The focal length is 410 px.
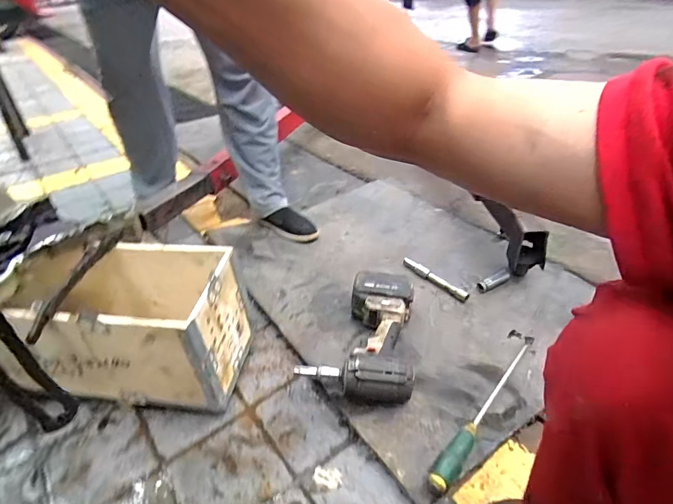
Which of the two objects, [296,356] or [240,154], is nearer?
[296,356]

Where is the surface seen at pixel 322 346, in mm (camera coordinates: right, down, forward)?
(-26, 182, 792)

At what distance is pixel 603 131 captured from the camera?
0.21m

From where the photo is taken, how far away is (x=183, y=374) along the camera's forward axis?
0.64 meters

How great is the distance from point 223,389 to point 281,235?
517mm

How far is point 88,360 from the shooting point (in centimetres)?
64.7

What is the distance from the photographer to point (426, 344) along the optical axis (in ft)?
2.62

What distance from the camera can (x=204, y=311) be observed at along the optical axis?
0.61 m

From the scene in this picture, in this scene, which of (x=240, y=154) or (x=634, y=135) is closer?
(x=634, y=135)

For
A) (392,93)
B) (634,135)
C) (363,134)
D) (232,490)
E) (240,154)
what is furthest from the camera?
(240,154)

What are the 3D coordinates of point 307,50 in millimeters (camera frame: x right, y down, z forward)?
(-18, -126, 257)

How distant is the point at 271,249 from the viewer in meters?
1.08

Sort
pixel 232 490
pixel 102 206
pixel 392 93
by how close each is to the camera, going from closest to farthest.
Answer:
pixel 392 93, pixel 232 490, pixel 102 206

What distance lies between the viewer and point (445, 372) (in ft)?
2.43

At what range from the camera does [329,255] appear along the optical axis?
1066 mm

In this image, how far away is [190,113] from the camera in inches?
93.58

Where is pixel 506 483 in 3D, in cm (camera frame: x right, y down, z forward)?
(24.8, 33.8, 59.8)

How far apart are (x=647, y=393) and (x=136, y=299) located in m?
0.81

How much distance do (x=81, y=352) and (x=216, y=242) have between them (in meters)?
0.48

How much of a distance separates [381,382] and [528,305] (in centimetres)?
42.4

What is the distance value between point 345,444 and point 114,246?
519 mm

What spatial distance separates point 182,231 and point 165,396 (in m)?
0.60

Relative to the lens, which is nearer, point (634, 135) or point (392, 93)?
point (634, 135)
